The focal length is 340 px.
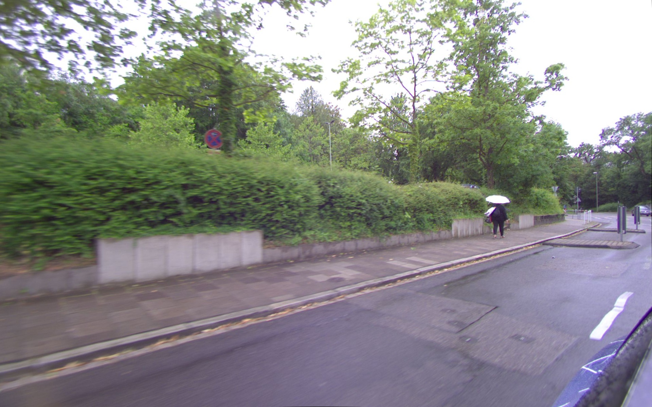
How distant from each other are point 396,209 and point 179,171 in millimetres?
6688

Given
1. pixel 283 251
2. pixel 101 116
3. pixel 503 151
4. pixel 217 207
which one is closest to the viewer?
pixel 217 207

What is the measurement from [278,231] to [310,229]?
109cm

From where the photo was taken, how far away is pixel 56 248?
539 cm

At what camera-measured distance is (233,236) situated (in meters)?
6.81

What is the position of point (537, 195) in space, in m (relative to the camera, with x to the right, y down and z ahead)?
(14.99, -0.25, 23.39)

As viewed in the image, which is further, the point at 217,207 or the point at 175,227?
the point at 217,207

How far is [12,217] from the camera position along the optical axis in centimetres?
507

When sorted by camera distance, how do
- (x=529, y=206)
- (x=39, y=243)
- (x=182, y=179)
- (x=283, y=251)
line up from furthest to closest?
(x=529, y=206)
(x=283, y=251)
(x=182, y=179)
(x=39, y=243)

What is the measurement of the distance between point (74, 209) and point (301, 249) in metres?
4.44

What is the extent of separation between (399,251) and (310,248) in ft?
8.55

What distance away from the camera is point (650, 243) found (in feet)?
40.1

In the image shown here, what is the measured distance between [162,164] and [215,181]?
0.97 meters

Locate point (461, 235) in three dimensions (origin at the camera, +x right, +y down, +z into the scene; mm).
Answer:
(5514, 1375, 13316)

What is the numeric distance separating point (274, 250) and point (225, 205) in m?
1.46

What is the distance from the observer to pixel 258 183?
725 centimetres

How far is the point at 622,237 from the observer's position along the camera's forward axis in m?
14.2

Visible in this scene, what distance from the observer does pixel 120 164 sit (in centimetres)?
577

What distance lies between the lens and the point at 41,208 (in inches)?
195

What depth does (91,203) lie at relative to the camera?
18.1ft

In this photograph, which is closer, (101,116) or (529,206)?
(529,206)

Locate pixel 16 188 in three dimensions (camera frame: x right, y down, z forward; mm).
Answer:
(-4453, -156, 4913)

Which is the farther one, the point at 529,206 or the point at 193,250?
the point at 529,206
